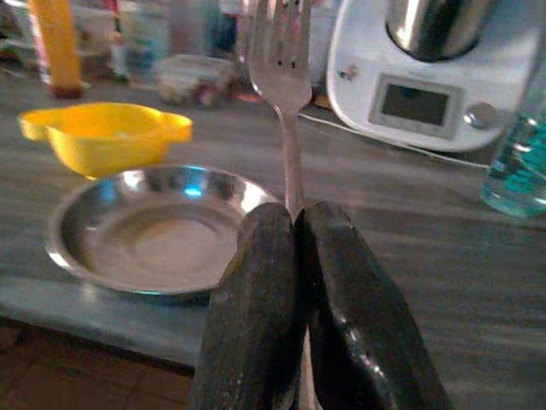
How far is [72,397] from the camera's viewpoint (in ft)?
2.773

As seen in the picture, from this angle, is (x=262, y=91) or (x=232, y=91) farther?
(x=232, y=91)

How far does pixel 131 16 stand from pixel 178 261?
1.673ft

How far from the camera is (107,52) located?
64.4 cm

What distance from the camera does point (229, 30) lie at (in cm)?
69.9

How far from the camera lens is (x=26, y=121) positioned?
29.5 centimetres

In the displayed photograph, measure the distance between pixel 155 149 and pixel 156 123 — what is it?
5.7 centimetres

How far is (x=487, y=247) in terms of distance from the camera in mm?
317

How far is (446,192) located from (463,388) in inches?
10.55

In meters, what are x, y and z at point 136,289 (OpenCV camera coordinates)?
(-0.072, 0.049, 0.185)

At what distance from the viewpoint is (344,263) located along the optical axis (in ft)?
0.220

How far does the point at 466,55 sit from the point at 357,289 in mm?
569

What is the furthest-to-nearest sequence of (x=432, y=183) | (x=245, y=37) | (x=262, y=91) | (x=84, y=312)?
(x=245, y=37), (x=432, y=183), (x=84, y=312), (x=262, y=91)

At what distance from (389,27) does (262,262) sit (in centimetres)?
57.7

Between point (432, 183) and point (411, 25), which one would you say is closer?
point (432, 183)

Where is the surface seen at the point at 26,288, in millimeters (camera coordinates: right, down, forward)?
(-150, 55, 212)

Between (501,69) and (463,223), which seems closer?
(463,223)

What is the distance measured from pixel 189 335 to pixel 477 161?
477 mm

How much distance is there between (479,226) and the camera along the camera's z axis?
0.348m

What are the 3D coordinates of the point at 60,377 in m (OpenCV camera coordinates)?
(-0.533, 0.455, 0.877)

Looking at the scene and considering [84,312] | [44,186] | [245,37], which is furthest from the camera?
[245,37]

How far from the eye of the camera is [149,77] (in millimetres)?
632

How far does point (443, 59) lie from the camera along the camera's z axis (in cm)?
51.0
